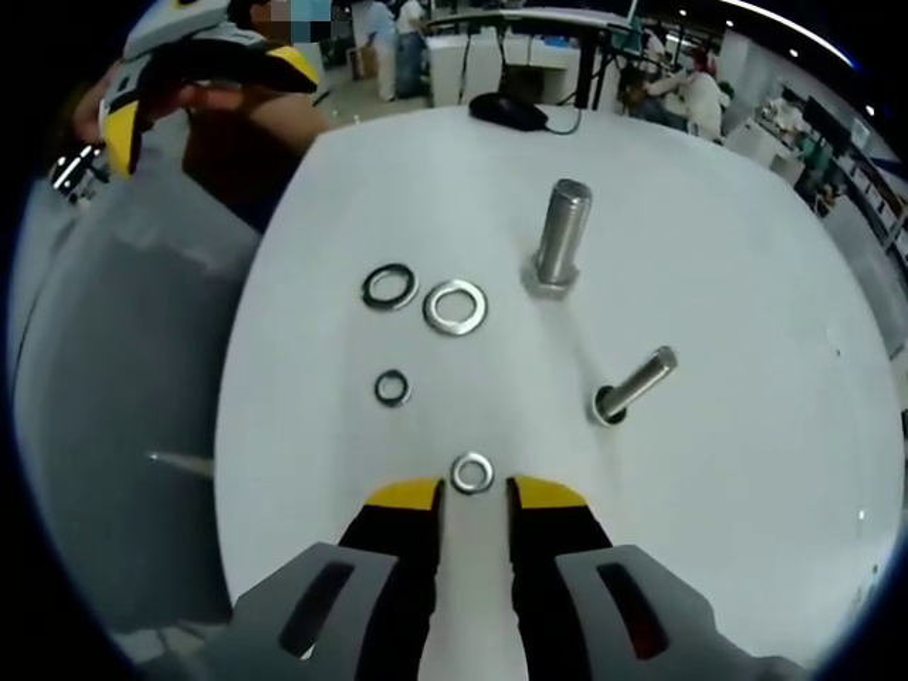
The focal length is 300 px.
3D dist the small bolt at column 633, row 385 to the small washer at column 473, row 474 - 7.8 cm
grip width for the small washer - 1.9 cm
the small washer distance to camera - 12.7 cm
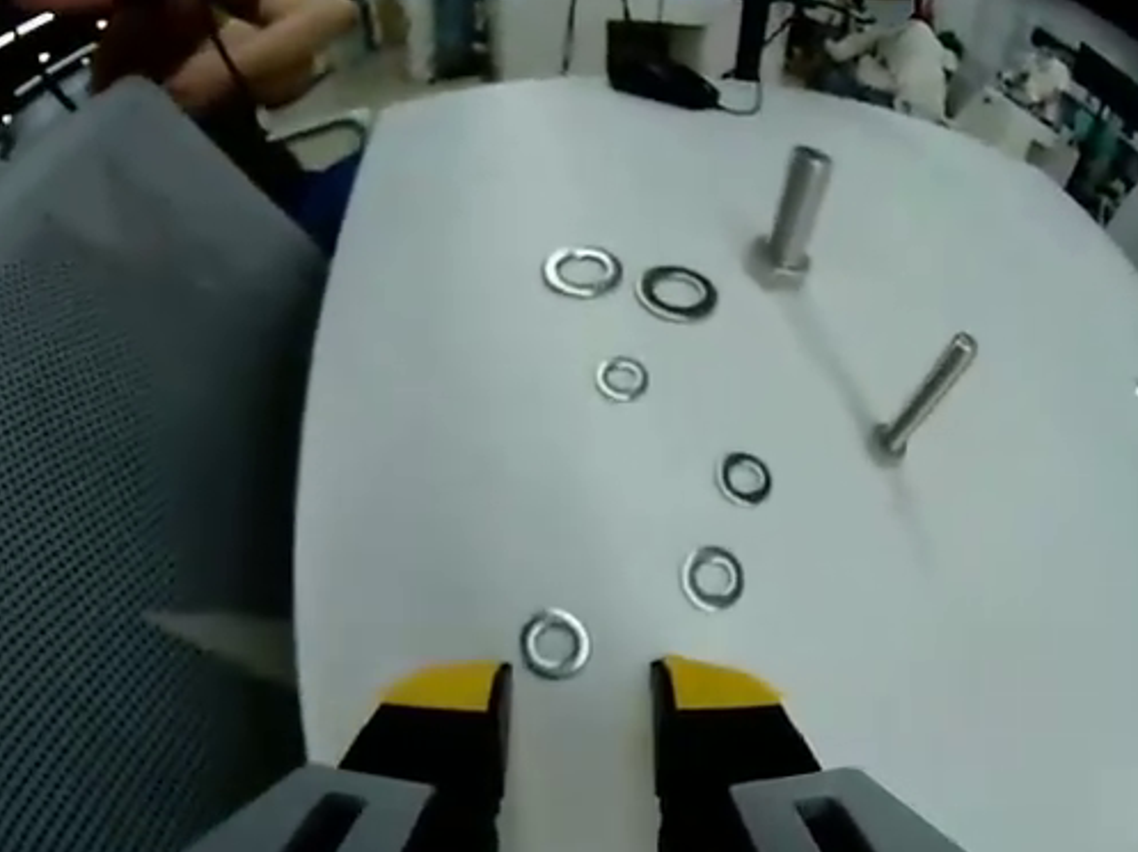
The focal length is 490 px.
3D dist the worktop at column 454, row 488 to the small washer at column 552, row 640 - 5.9 cm
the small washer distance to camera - 13.0 cm
